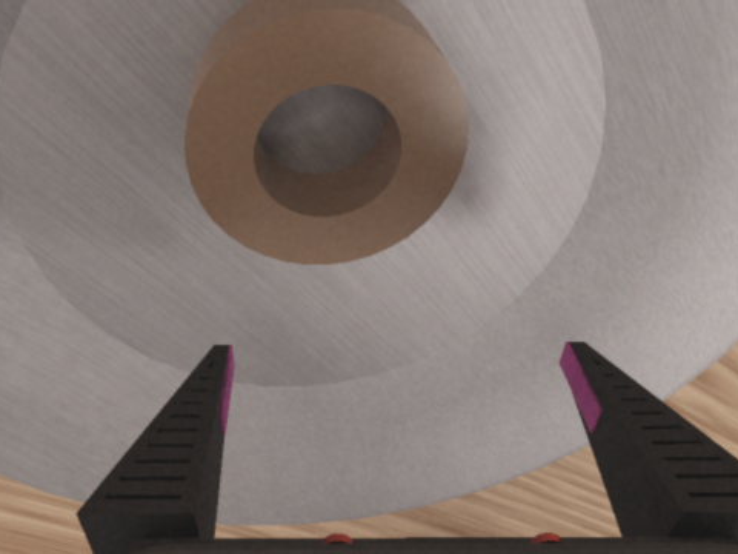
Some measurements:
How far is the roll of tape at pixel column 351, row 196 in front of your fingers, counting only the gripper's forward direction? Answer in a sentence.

Along the gripper's pointing direction, the roll of tape at pixel column 351, row 196 lies ahead of the fingertips by 0.019 metres.

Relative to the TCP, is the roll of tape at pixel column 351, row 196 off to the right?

No

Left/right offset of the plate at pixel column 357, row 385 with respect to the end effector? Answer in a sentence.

The side-to-side move that centers the gripper on the plate at pixel column 357, row 385 is 0.005 metres to the left.

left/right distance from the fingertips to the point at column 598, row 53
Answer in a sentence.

In the left-right direction, the point at column 598, row 53 is displaced from the claw by 0.045 metres to the right.

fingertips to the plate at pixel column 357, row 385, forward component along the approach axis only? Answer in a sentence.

In the gripper's forward direction, the gap from the tips to the plate at pixel column 357, row 385 measures 0.037 metres.

